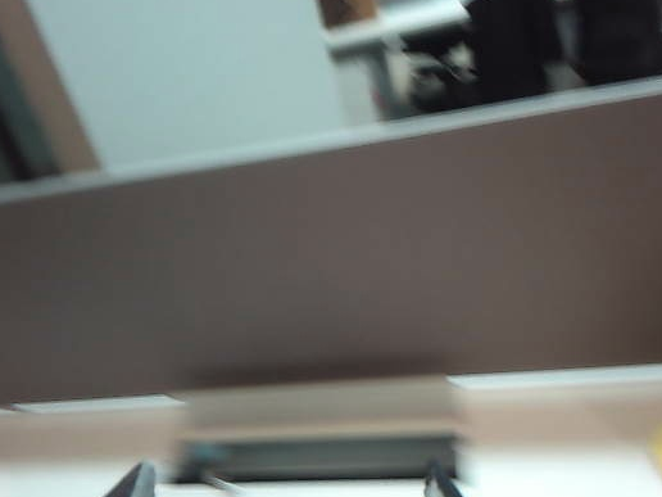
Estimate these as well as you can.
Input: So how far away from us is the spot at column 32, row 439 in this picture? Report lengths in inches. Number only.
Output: 34.3
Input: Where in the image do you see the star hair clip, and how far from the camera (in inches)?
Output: Star hair clip not found
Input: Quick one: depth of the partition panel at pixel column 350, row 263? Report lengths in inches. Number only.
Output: 26.0
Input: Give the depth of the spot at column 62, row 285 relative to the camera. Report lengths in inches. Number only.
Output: 29.9
